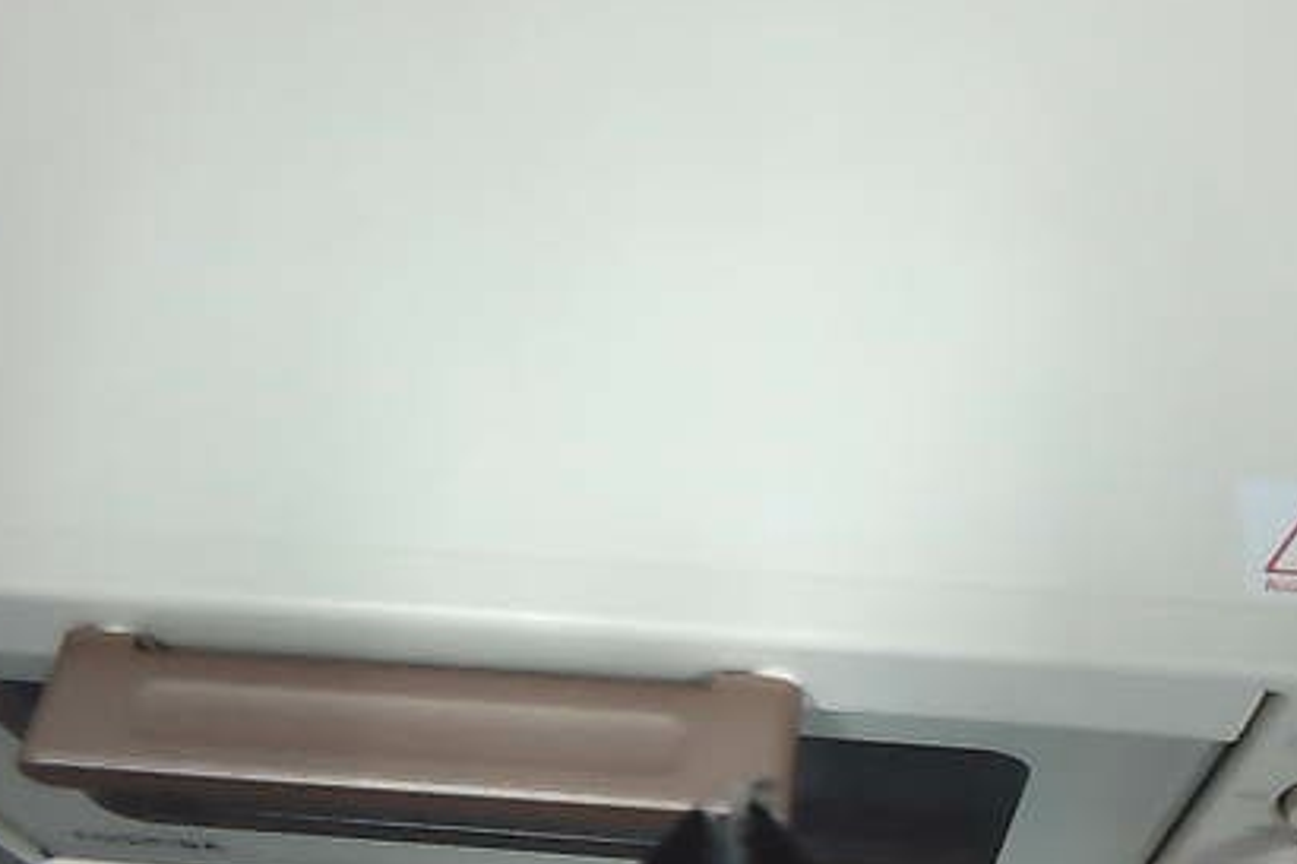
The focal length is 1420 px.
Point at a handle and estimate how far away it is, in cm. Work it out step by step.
Position in the image: (390, 742)
Opposite edges: (39, 708), (790, 761)
Size in the image = √((790 − 39)² + (761 − 708)²) = 753 px
True size ≈ 13.1 cm
Distance = focal length × true size / size in the image = 1420 × 13.1 / 753 = 24.7 cm
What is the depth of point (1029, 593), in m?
0.24
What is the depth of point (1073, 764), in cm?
27.5
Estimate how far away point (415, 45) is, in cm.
30.9
